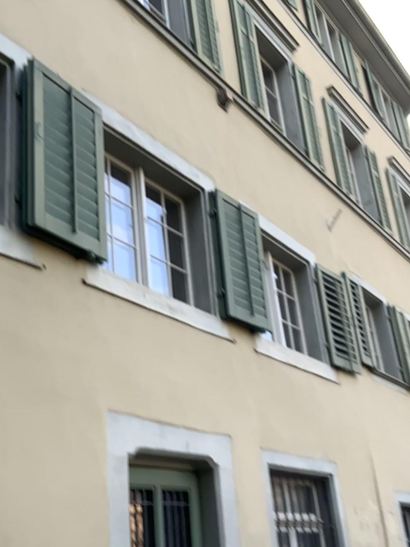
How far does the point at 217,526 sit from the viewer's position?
15.5ft

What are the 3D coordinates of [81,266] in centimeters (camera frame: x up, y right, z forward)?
(4, -79, 426)

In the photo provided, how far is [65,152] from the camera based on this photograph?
14.5 ft

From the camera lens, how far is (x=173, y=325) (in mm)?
4956

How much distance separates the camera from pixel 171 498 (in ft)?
15.1

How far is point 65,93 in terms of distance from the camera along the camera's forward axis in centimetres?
460

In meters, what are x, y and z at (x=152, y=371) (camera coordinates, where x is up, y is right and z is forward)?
(-0.68, -0.37, 4.57)

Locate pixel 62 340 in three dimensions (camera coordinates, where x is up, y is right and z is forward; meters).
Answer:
(-0.40, -0.85, 3.94)

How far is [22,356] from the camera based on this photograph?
3.64 metres

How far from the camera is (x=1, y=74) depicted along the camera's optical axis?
454 cm

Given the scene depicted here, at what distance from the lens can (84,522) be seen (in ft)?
11.8

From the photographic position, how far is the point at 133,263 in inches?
190
